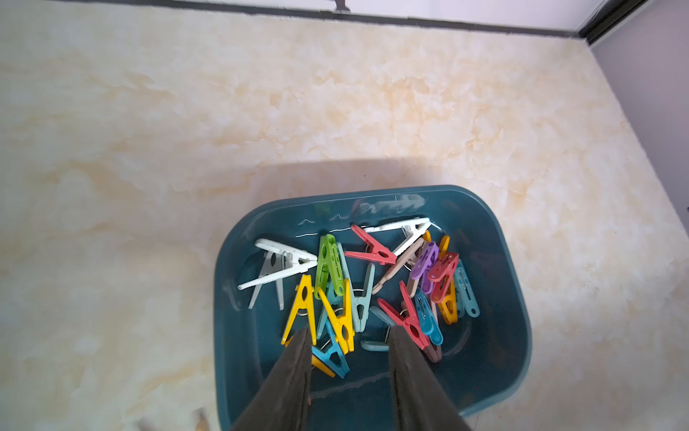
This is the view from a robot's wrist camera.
Operator: Facing the same way as the lens, would the yellow peg at (448, 304) be off to your left or right?
Robot: Right
Operator: Moving a pointer rightward across the image, is the yellow clothespin at (305, 289) reached after the yellow peg at (448, 304)?
Robot: No
